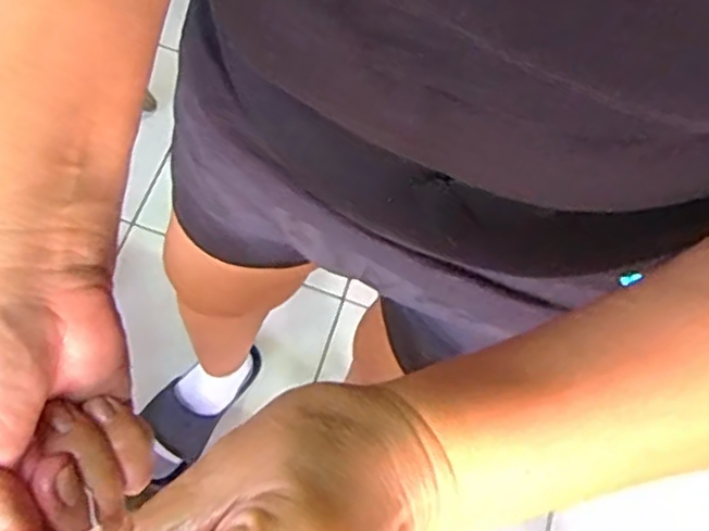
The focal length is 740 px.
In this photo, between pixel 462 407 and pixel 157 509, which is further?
pixel 462 407

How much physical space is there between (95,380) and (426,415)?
109mm

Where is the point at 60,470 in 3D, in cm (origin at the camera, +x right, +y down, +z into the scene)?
(-9.0, 6.3, 22.2)

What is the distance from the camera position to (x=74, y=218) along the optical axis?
0.239m

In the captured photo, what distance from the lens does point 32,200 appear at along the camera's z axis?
0.228 metres

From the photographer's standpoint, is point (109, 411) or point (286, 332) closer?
point (109, 411)

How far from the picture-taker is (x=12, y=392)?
0.208 m

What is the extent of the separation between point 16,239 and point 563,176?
185mm

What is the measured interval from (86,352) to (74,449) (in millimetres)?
31

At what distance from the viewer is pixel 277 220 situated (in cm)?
49.8

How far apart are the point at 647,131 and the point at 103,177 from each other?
0.581ft

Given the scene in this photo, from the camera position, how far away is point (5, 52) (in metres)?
0.241

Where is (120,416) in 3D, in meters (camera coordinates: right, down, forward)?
(-0.081, 0.052, 0.250)

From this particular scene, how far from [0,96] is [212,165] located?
0.875ft

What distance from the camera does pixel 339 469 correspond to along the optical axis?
0.672 feet

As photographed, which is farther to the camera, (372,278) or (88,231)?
(372,278)

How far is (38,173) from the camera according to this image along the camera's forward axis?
0.232 metres

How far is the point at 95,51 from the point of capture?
0.253 m

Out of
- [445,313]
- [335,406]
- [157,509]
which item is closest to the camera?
[157,509]

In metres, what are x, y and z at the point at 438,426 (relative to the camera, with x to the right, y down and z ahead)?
(0.025, 0.049, 0.238)

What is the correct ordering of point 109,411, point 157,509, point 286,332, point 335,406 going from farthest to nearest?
1. point 286,332
2. point 109,411
3. point 335,406
4. point 157,509

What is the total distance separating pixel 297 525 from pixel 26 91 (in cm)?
16.5

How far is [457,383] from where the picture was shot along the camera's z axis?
248 mm
